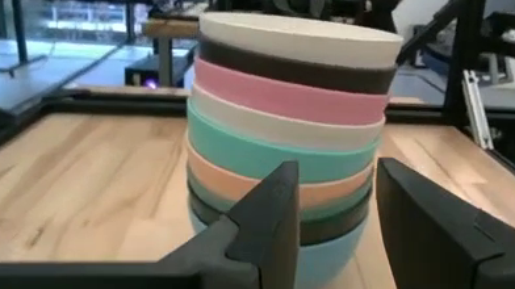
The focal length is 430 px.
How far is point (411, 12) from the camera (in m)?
5.095
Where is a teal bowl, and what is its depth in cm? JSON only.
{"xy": [326, 256], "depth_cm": 28.7}
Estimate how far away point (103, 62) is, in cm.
443.0
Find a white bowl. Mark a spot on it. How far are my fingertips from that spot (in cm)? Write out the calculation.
Where the fingertips would meet: at (336, 178), depth ≈ 11.0 cm
White bowl: at (302, 40), depth ≈ 23.4 cm
Ahead = object depth − fingertip depth = 23.4 − 11.0 = 12.4 cm
Right of the fingertips ≈ -0.7 cm
Down from the fingertips ≈ -5.4 cm
Straight-line distance = √(ahead² + right² + down²) = √(12.4² + (-0.7)² + (-5.4)²) = 13.5 cm
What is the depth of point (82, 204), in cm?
46.3
